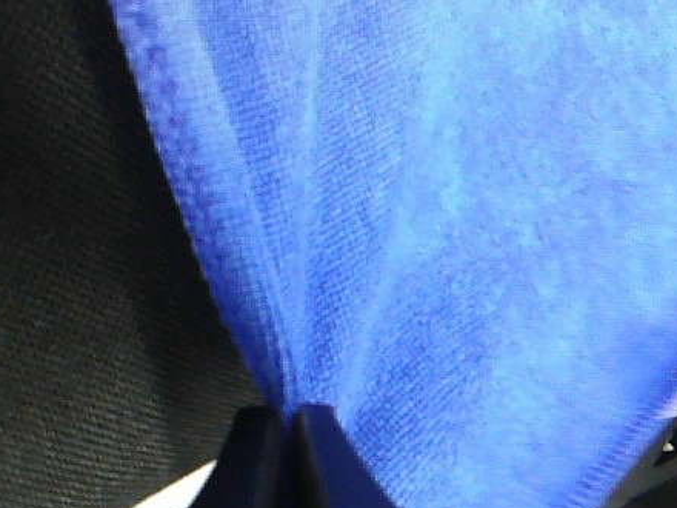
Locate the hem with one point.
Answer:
(174, 157)

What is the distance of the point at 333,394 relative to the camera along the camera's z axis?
13.8cm

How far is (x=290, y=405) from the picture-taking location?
121mm

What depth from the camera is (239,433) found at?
104mm

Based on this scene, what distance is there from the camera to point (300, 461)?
9.8 cm

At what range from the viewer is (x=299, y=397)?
128 millimetres
